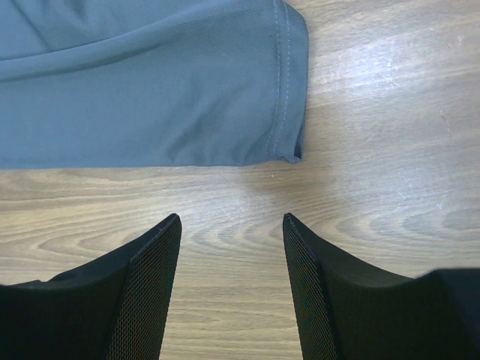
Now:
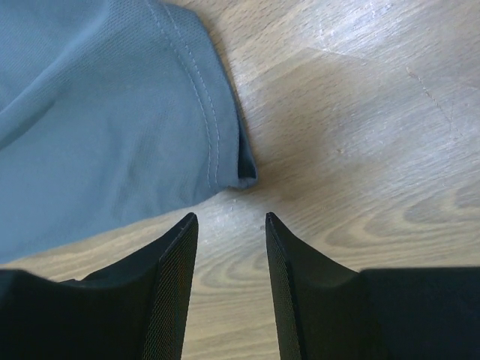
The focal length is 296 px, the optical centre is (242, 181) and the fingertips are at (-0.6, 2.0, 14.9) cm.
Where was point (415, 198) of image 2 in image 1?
[415, 210]
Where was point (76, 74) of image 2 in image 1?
[191, 30]
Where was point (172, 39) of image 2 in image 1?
[281, 31]
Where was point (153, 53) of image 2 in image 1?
[259, 36]
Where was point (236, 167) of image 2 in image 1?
[294, 144]
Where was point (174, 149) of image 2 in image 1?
[241, 116]
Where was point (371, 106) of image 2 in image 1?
[406, 131]
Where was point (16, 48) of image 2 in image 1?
out of view
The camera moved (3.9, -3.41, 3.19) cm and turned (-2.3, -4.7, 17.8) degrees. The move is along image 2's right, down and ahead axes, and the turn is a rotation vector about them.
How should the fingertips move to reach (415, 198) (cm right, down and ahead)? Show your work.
In image 1: (415, 210)
Lens distortion: small
Without the rotation = (415, 210) rotated by (2.3, 4.7, -17.8) degrees = (448, 138)
Parallax in y = 138 - 198 = -60 px
Pixels from centre = 138 - 181 = -43 px
Depth = (focal length × move down - pixels from centre × move ahead) / parallax = (296 × (-3.41) - (-43) × 3.19) / (-60) = (-1009.36 - (-137.17)) / (-60) = -872.19 / (-60) = 14.5 cm
Right of the camera ≈ 8.6 cm
Down from the camera ≈ 0.8 cm
Offset = (right, down, depth) - fingertips = (8.6, 0.8, 14.5) - (-0.6, 2.0, 14.9) = (9.2, -1.2, -0.4) cm
Would the fingertips close on that exact spot? no
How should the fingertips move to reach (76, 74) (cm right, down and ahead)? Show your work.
In image 1: (191, 30)
Lens distortion: small
Without the rotation = (191, 30) rotated by (2.3, 4.7, -17.8) degrees = (169, 37)
Parallax in x = 169 - 76 = 93 px
Pixels from centre = 169 - 242 = -73 px
Depth = (focal length × move right - pixels from centre × move ahead) / parallax = (296 × 3.9 - (-73) × 3.19) / 93 = (1154.4 - (-232.87)) / 93 = 1387.27 / 93 = 14.9 cm
Right of the camera = (x - centre x) × depth / focal length = (76 - 242) × 14.9 / 296 = -8.4 cm
Down from the camera = (y - centre y) × depth / focal length = (74 - 181) × 14.9 / 296 = -5.4 cm
Offset = (right, down, depth) - fingertips = (-8.4, -5.4, 14.9) - (-0.6, 2.0, 14.9) = (-7.8, -7.4, 0.0) cm
Would the fingertips close on that exact spot? no
